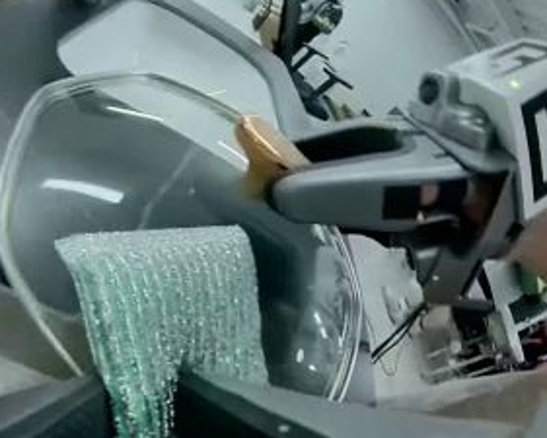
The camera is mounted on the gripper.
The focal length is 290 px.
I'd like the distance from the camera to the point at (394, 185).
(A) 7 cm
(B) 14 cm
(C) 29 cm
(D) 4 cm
(B)
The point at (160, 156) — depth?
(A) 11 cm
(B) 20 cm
(B)
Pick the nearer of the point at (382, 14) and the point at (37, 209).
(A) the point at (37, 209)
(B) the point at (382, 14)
(A)
